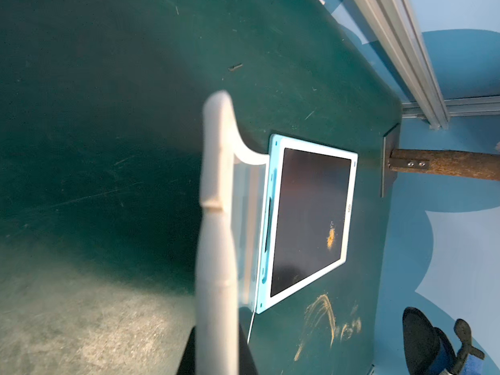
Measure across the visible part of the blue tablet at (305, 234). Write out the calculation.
Real size: about 18.7 cm
Opposite edges: (300, 288), (314, 143)
Size in the image = sqrt((314 - 300)^2 + (288 - 143)^2) = 146 px
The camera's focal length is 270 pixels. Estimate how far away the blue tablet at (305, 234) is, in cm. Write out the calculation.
Distance = focal length * real size / size in the image = 270 * 18.7 / 146 = 34.6 cm
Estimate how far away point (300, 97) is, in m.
0.321
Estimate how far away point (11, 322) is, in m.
0.139
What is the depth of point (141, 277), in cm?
19.2
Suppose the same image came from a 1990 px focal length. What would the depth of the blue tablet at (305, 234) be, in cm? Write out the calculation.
Distance = focal length * real size / size in the image = 1990 * 18.7 / 146 = 254.9 cm
